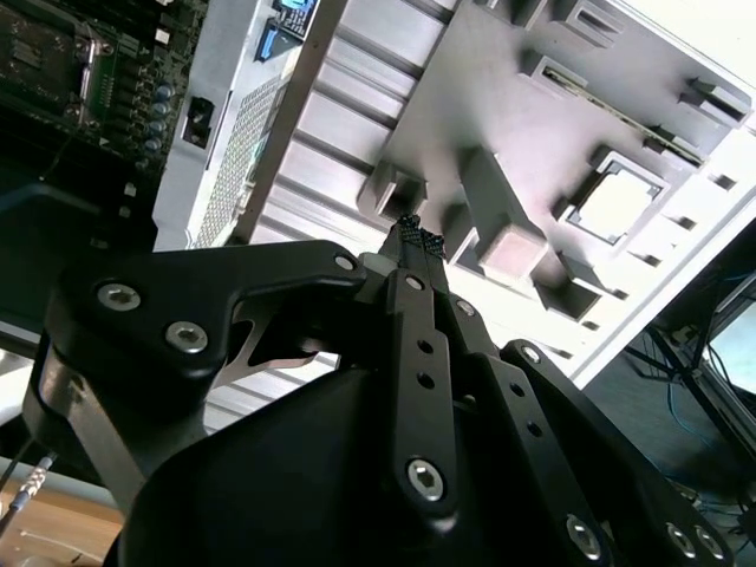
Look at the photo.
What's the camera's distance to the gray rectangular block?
Around 9.3 inches.
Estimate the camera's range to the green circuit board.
Somewhere near 12.4 inches.
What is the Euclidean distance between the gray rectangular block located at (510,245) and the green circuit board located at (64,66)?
Straight line: 12.5 inches.
